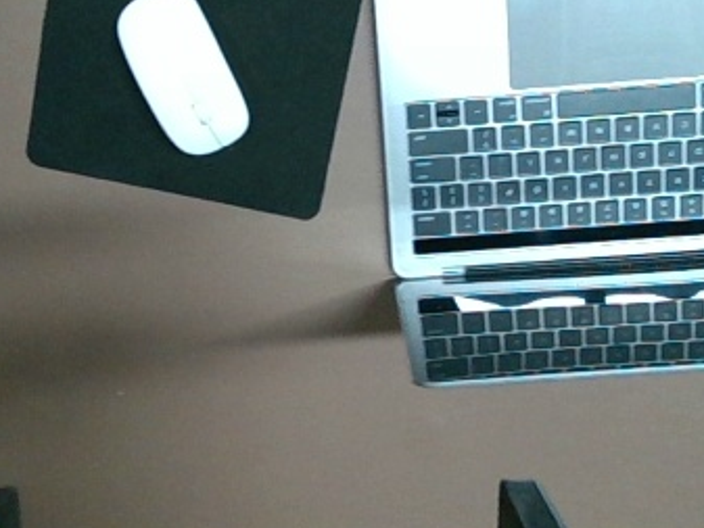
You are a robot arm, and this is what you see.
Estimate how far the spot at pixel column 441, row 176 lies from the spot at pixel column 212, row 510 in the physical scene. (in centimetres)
Straight line: 29.5 cm.

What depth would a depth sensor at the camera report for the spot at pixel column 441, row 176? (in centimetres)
Approximately 54.2 cm.

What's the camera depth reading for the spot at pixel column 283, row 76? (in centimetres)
53.0 cm.

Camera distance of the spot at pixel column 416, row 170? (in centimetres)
It's roughly 54.1 cm from the lens.

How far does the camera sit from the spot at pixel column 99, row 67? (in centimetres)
It's 52.7 cm away.

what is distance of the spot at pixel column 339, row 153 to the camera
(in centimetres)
Depth: 54.3 cm.

